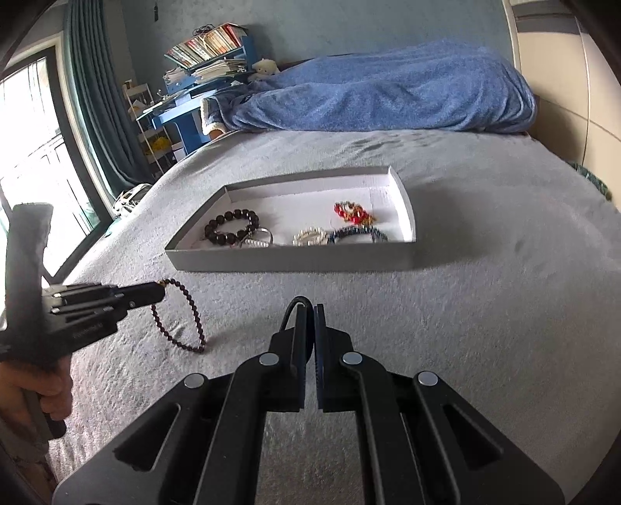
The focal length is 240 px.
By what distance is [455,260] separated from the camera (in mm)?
215

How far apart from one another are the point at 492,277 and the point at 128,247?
573 mm

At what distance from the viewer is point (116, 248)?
0.380m

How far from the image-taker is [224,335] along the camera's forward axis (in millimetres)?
203

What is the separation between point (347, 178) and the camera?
1.183 feet

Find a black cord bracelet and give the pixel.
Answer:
(293,307)

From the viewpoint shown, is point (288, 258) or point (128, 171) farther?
point (128, 171)

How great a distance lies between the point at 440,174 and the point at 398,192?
0.161 meters

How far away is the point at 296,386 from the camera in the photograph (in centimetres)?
6.9

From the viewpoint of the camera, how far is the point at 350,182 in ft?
1.191

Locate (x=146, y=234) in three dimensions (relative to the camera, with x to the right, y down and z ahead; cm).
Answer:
(-32.3, -4.0, 40.0)

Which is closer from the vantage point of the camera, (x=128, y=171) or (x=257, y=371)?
(x=257, y=371)

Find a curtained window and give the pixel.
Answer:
(31, 155)

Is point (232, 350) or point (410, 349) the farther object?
point (232, 350)

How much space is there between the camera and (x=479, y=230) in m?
0.239

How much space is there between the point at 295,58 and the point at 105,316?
1.795m

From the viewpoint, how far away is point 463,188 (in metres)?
0.320

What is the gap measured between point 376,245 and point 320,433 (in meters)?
0.158

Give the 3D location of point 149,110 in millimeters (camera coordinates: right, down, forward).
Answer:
(-1046, -957, 1103)
